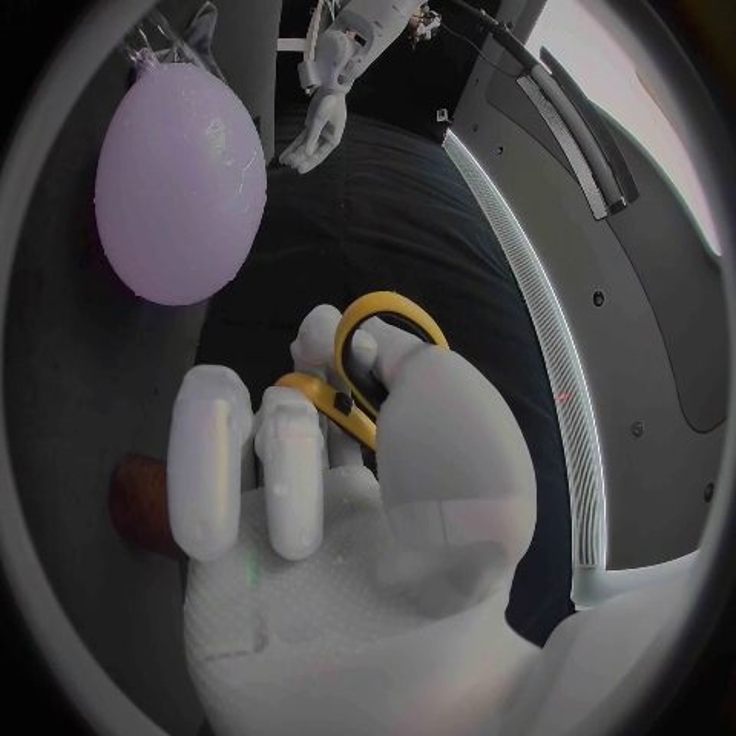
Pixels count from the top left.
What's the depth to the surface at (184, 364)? Approx. 25.6 centimetres.
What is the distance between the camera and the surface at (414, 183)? Approx. 132.7 centimetres.
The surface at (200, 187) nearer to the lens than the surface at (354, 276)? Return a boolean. True
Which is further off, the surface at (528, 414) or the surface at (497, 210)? The surface at (497, 210).
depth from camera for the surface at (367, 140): Approx. 143.4 centimetres.
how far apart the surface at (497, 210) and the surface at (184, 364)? Approx. 211.9 centimetres.
